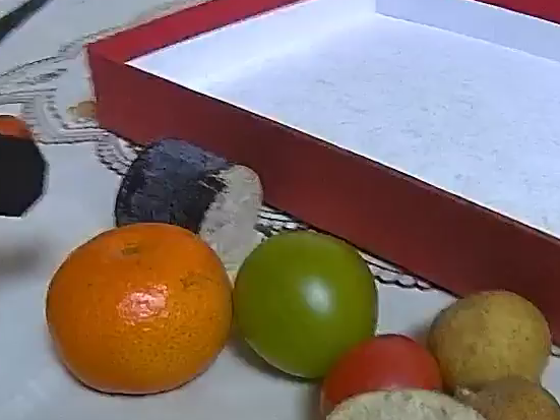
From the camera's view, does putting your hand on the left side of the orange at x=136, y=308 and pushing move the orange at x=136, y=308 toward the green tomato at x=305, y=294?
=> Yes
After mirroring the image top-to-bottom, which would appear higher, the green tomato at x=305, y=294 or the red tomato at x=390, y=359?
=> The red tomato
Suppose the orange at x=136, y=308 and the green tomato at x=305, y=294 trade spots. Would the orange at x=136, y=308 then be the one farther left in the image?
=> No
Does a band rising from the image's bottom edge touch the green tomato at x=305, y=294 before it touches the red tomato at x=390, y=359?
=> No
